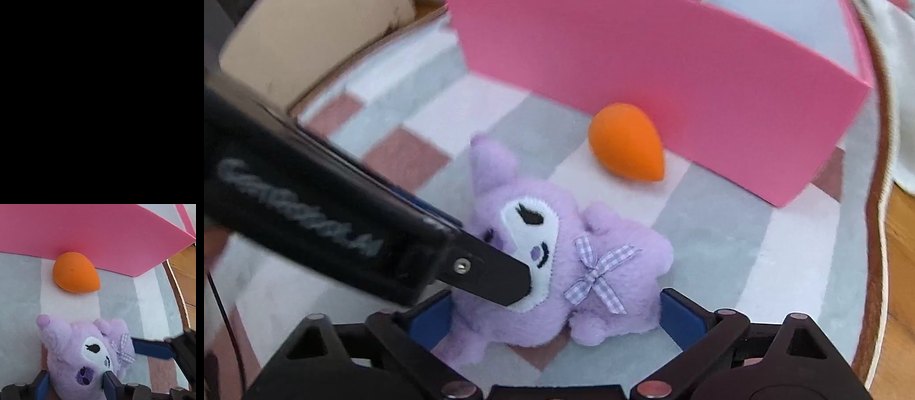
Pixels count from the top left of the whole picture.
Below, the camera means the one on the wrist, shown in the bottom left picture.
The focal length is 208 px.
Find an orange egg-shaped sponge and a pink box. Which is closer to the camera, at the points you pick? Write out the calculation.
Orange egg-shaped sponge: at (75, 273), depth: about 19.4 cm
Pink box: at (31, 212), depth: about 14.9 cm
Comparison: 14.9 < 19.4
Answer: pink box
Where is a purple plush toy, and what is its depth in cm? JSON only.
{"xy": [86, 350], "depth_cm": 14.7}
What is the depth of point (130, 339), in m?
0.197
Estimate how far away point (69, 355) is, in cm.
14.2
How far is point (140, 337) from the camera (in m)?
0.250
